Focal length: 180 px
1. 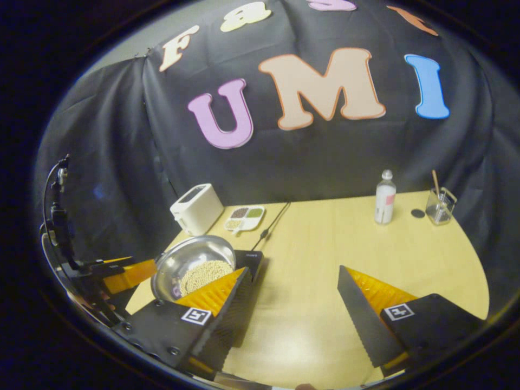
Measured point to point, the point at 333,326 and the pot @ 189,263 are forty-three centimetres apart.
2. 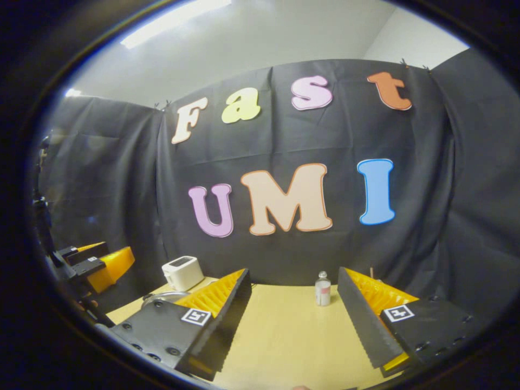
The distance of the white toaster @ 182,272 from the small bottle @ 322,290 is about sixty-eight centimetres.
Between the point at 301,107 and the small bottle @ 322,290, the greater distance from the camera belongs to the point at 301,107.
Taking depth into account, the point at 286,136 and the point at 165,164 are seventy-eight centimetres apart.
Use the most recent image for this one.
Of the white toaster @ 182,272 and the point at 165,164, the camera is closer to the white toaster @ 182,272.
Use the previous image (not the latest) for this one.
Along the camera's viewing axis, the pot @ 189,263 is forty-six centimetres out.
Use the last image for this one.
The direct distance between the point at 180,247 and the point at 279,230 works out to sixty-seven centimetres.
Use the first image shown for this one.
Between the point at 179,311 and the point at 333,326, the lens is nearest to the point at 179,311.
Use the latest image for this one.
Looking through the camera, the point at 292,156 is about seventy centimetres away.
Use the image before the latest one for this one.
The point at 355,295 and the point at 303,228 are forty-nine centimetres apart.
